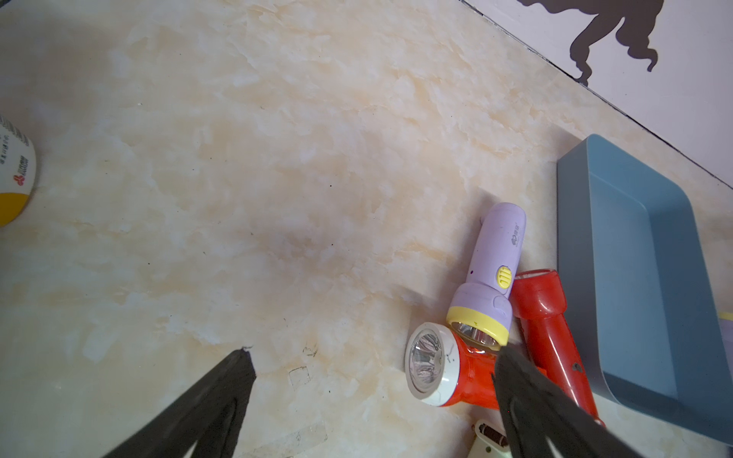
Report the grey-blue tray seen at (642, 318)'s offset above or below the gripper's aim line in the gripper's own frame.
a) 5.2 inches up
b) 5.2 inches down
b
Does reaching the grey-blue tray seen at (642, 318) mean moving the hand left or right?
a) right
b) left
a
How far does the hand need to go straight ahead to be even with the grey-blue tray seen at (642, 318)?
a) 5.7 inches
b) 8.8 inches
a
